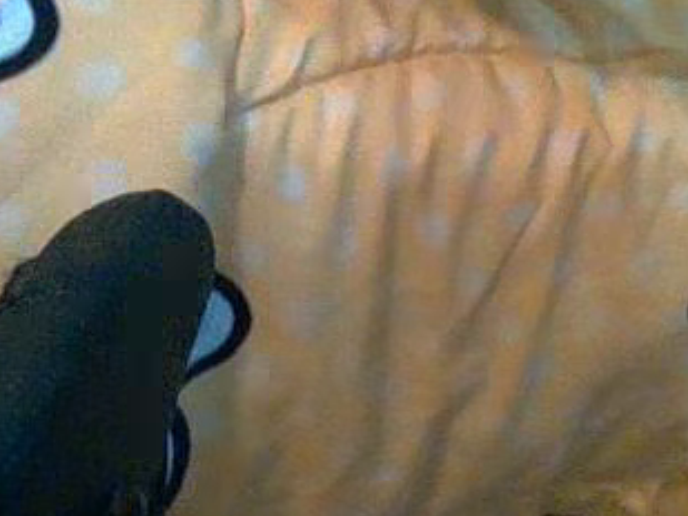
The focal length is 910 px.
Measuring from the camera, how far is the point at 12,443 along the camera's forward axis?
6.4cm

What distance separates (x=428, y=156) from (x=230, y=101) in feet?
0.209

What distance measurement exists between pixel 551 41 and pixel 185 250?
0.238 m

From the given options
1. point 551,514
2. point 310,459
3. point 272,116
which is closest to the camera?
point 272,116

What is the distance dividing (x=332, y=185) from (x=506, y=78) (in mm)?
69

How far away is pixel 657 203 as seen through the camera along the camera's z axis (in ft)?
0.993

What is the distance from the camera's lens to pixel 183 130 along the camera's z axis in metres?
0.249

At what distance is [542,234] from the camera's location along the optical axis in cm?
29.8

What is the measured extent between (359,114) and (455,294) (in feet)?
0.228

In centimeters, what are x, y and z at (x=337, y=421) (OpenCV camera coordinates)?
(-0.1, 5.7, 32.4)

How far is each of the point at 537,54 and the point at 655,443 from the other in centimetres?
18.5

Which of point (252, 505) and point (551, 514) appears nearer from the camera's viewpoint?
point (252, 505)

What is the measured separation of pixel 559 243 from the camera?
30.1cm

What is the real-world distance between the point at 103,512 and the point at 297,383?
0.234m

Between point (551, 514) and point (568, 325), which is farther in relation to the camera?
point (551, 514)

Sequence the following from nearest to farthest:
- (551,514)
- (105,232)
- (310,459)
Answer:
(105,232), (310,459), (551,514)

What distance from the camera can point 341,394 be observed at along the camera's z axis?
1.038ft

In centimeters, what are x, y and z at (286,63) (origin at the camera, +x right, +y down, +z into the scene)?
(-1.7, -5.9, 27.5)

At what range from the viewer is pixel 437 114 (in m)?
0.284

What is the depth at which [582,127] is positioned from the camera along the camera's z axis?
29.4 cm

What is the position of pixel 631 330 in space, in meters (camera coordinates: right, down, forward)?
(0.103, 0.026, 0.321)

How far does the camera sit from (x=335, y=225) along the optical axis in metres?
0.282
